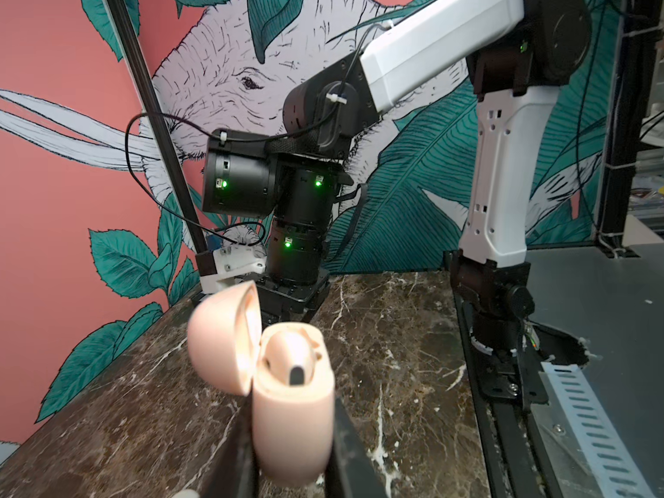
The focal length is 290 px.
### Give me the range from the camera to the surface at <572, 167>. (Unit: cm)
The surface at <572, 167> sits about 66.1 cm away.

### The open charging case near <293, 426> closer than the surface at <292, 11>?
Yep.

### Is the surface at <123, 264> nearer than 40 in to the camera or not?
Yep.

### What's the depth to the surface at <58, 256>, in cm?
55.0 cm.

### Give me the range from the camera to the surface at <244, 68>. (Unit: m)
0.696 m or so.

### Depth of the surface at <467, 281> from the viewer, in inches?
About 17.2 in.

